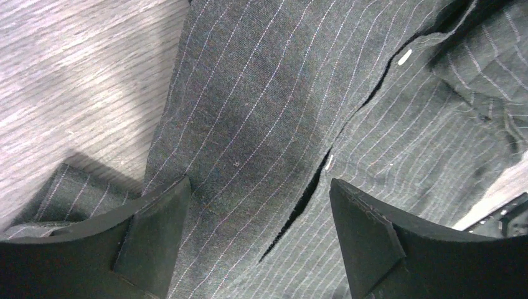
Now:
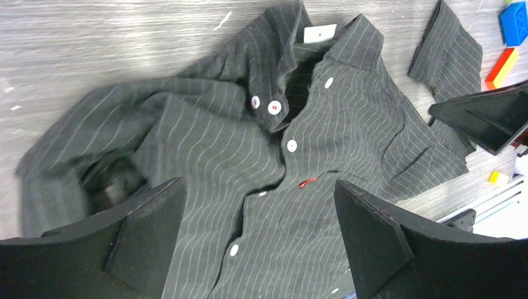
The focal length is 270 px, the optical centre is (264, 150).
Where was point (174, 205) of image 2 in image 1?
on the gripper
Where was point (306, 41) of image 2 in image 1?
out of view
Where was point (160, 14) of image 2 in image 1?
out of view
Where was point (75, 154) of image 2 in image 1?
out of view
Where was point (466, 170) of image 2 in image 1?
out of view
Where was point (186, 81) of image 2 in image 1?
out of view
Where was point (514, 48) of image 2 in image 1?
out of view
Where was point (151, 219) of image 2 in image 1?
on the gripper
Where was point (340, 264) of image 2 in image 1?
hidden
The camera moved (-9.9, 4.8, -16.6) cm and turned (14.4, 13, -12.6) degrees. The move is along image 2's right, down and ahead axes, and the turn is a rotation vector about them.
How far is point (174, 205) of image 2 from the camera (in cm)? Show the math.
Match in image 1: it moves with the camera, so can't triangulate
Depth ≈ 12.9 cm
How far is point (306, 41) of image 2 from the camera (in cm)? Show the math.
Match in image 1: out of view, so can't triangulate
Depth ≈ 26.5 cm
